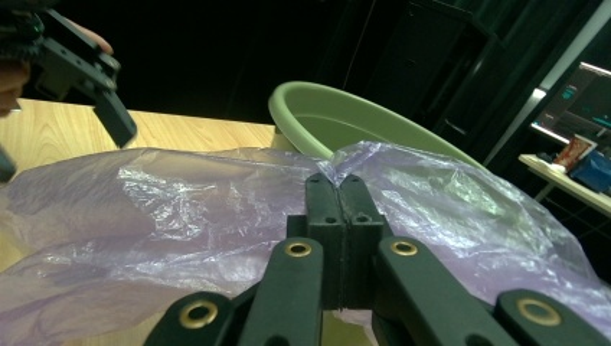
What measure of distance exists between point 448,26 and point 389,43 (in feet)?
0.84

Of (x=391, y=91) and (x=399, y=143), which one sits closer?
(x=399, y=143)

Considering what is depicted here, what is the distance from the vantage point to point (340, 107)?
328 millimetres

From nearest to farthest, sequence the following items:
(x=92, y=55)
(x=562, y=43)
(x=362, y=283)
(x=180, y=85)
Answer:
(x=362, y=283) → (x=92, y=55) → (x=180, y=85) → (x=562, y=43)

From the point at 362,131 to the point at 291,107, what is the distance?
0.10m

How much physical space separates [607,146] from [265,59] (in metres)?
1.57

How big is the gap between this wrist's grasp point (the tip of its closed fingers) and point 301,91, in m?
0.20

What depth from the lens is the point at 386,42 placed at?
57.36 inches

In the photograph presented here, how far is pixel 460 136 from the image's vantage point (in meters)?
1.57

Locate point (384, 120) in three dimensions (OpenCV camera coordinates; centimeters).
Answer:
(8.6, -5.7, 34.2)

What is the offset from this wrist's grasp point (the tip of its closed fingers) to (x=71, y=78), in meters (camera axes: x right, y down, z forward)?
(-0.175, -0.074, 0.108)

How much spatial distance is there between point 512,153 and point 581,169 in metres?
0.55

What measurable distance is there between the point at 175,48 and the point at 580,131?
1.85m

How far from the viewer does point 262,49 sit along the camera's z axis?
1.43 meters

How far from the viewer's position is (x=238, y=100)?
5.011 feet

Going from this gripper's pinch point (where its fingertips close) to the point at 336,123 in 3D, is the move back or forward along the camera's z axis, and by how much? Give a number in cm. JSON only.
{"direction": "forward", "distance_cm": 22.2}

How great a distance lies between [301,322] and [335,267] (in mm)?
30

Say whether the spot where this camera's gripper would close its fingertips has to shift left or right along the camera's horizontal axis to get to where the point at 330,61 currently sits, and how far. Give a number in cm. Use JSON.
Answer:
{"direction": "right", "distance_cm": 11.3}

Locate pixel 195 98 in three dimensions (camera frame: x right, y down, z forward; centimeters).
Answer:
(-50.5, -34.3, 144.4)

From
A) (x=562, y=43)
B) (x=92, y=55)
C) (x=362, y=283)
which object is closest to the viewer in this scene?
(x=362, y=283)

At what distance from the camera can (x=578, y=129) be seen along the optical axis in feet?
4.75

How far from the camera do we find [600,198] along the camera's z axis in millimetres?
1165

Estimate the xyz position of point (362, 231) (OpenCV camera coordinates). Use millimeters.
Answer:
(14, 15, 78)

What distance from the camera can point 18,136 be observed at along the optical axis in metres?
0.37

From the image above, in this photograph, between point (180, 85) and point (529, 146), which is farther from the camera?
point (529, 146)

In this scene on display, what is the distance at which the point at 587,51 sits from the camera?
148.2 centimetres
